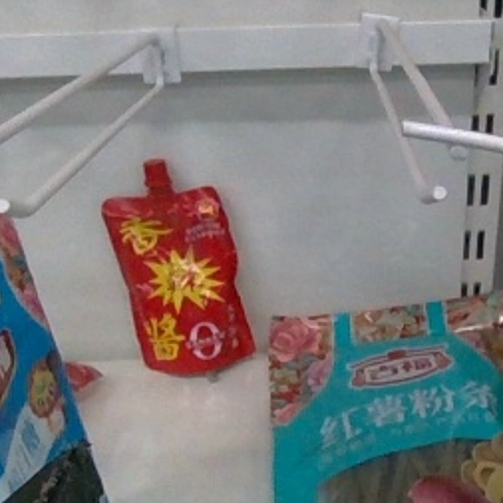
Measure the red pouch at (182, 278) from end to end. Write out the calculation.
True size ~ 17.8 cm
Edges: (149, 162), (209, 372)
Apparent size = sqrt((209 - 149)**2 + (372 - 162)**2) = 218 px
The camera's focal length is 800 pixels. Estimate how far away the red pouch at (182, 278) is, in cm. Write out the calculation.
Depth = focal length * true size / apparent size = 800 * 17.8 / 218 = 65.3 cm
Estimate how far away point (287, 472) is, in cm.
54.2
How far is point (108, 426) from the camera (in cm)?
61.7
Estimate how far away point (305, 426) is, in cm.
58.1
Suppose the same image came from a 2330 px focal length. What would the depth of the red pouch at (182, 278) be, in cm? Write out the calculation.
Depth = focal length * true size / apparent size = 2330 * 17.8 / 218 = 190.2 cm
